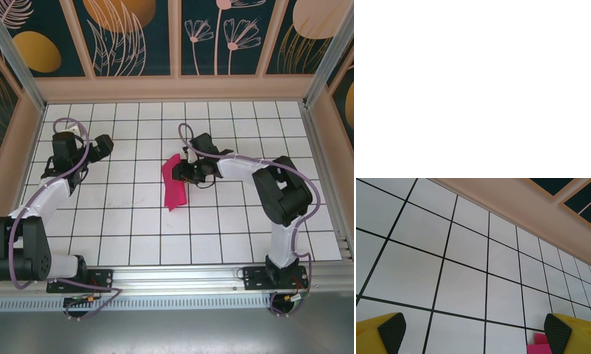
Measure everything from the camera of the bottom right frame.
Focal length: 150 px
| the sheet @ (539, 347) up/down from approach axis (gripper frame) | down: 20.1cm |
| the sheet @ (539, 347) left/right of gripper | right |
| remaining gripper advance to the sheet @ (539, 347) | 11.7cm |
